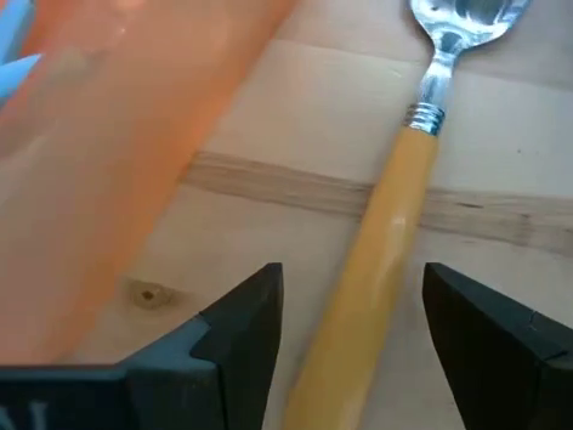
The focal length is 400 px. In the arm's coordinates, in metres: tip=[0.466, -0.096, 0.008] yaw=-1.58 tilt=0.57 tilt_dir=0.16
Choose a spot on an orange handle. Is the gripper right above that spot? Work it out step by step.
Orange handle: at (329, 394)
Going straight down, the gripper lands at: (364, 283)
Offset right in the image ≈ -0.010 m
Offset up in the image ≈ -0.029 m
Image right, in the arm's axes = (cos(yaw), sin(yaw)) = (cos(-1.58), sin(-1.58)) = (-0.009, -1.000)
Image up, in the arm's axes = (-sin(yaw), cos(yaw)) = (1.000, -0.009)
Move = offset right × image right + offset up × image up = -0.010 × (-0.009, -1.000) + (-0.029) × (1.000, -0.009) = (-0.029, 0.010) m
New position = tip + move = (0.466, -0.096) + (-0.029, 0.010) = (0.437, -0.086) m
Length of the move = √((-0.029)² + 0.010²) = 0.031 m
Lined up (within 0.02 m)? 0.031 ≥ 0.02, so no
